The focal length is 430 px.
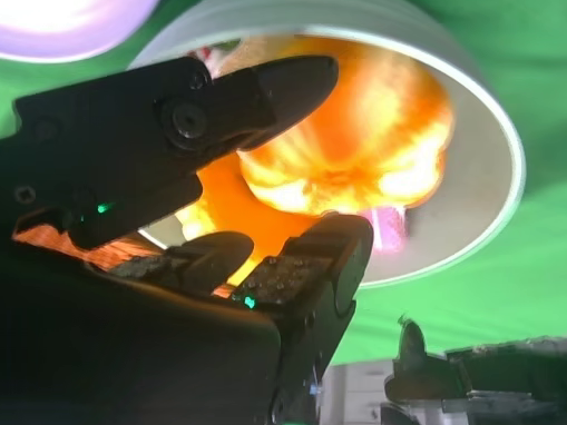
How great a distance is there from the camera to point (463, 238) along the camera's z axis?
23.3cm

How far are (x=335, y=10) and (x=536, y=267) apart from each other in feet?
1.274

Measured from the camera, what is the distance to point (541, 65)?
228 millimetres

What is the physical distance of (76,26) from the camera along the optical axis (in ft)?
0.739

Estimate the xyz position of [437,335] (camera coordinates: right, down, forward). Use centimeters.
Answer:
(21.7, 17.4, 60.2)

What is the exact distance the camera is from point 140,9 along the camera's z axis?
0.212 m

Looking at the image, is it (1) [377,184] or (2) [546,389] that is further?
(2) [546,389]

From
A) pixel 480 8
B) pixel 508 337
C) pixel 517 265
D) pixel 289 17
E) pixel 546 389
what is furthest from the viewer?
pixel 508 337

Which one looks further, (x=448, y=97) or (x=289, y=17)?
(x=448, y=97)

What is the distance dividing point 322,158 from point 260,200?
0.198 ft

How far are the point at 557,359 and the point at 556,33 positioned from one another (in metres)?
0.196

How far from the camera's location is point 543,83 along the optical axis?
23.9cm

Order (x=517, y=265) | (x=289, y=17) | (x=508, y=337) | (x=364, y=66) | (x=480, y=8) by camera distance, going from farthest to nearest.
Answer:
1. (x=508, y=337)
2. (x=517, y=265)
3. (x=480, y=8)
4. (x=364, y=66)
5. (x=289, y=17)

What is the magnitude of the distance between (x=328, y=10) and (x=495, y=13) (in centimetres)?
11.5

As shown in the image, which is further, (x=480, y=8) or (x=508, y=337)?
(x=508, y=337)

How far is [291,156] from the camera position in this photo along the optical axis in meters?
0.195

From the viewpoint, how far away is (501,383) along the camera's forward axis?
26.1cm

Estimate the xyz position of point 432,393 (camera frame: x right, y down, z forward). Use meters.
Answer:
(0.095, 0.115, 0.269)

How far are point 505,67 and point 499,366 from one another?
18.2cm

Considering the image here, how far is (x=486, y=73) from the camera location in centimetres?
23.6

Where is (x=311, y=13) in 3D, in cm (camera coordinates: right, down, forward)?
(0.9, -6.3, 13.7)

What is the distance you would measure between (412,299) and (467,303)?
65mm

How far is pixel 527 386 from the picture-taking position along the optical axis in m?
0.257
